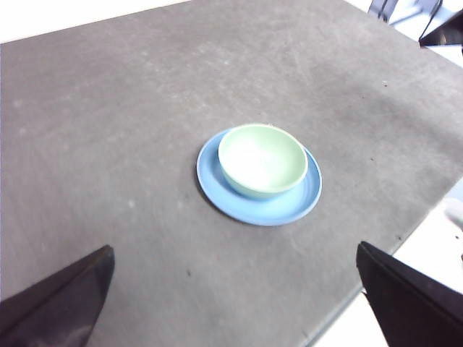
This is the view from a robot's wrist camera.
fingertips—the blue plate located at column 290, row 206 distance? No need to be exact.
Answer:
39 centimeters
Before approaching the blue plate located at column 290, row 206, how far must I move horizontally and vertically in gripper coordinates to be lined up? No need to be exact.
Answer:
right 8 centimeters, down 15 centimeters
